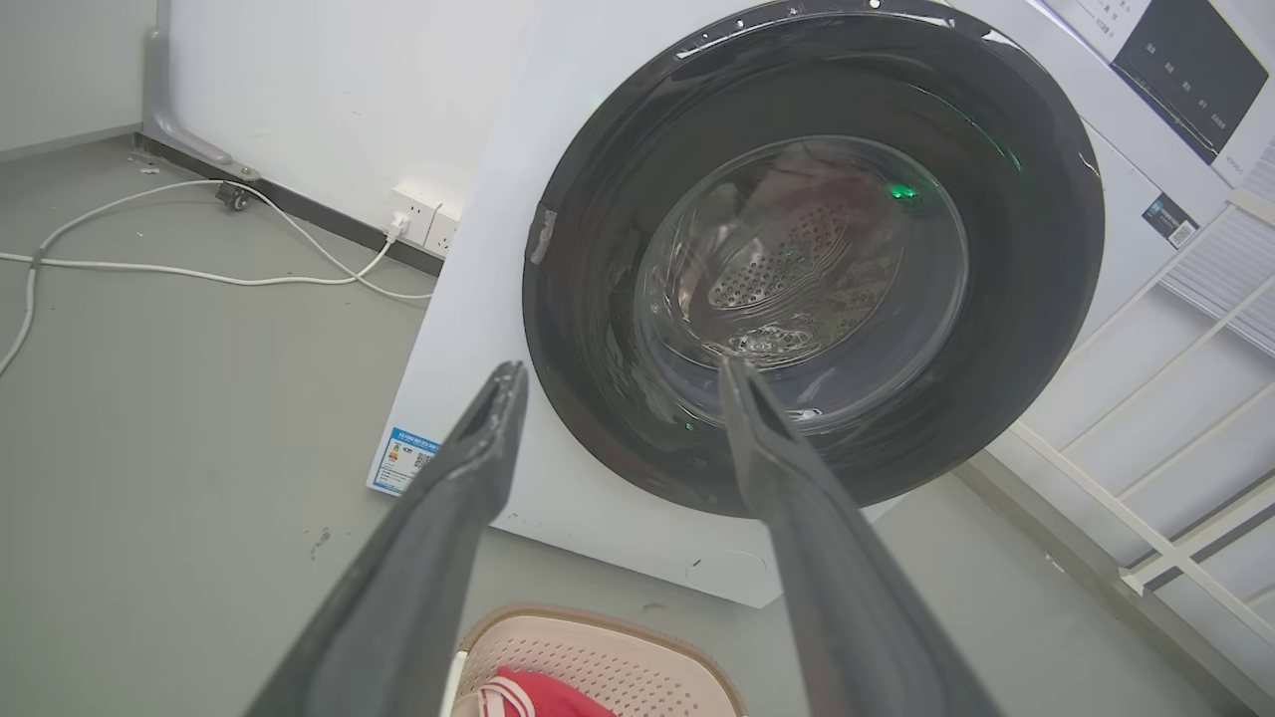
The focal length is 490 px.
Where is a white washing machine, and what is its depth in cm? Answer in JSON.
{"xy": [732, 135], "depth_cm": 37.7}
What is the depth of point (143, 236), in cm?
81.1
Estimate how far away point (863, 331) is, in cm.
51.5
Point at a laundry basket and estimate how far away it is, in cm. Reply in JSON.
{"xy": [639, 670], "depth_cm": 51.4}
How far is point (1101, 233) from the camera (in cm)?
36.9
